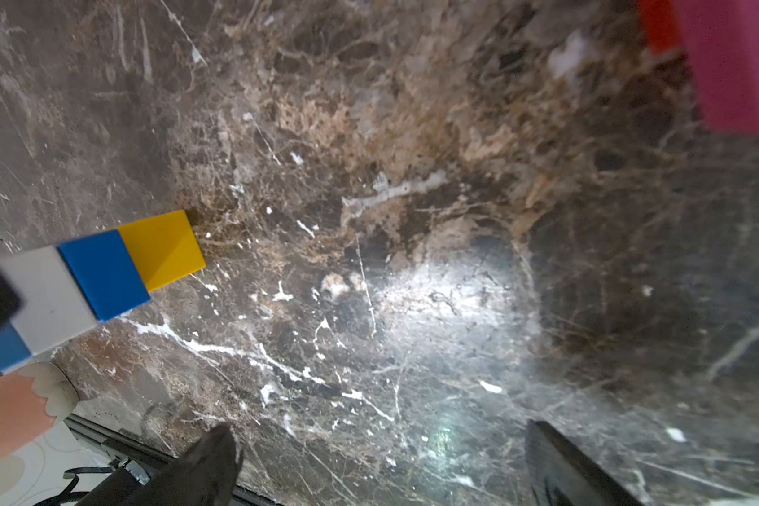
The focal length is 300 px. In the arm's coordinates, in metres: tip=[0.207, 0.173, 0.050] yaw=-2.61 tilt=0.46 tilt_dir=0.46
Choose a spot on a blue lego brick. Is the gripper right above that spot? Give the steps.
Blue lego brick: at (96, 255)
Where the gripper would land: (426, 354)
Error right in the image ≈ -0.124 m
Error up in the image ≈ 0.039 m
Image right, in the arm's axes = (cos(yaw), sin(yaw)) = (cos(-2.61), sin(-2.61)) = (-0.862, -0.507)
Image up, in the arm's axes = (-sin(yaw), cos(yaw)) = (0.507, -0.862)
Move = error right × image right + error up × image up = -0.124 × (-0.862, -0.507) + 0.039 × (0.507, -0.862) = (0.127, 0.029) m
New position = tip + move = (0.207, 0.173) + (0.127, 0.029) = (0.334, 0.202) m
Distance to move = √(0.127² + 0.029²) = 0.130 m
Lined up (within 0.02 m)? 0.130 ≥ 0.02, so no
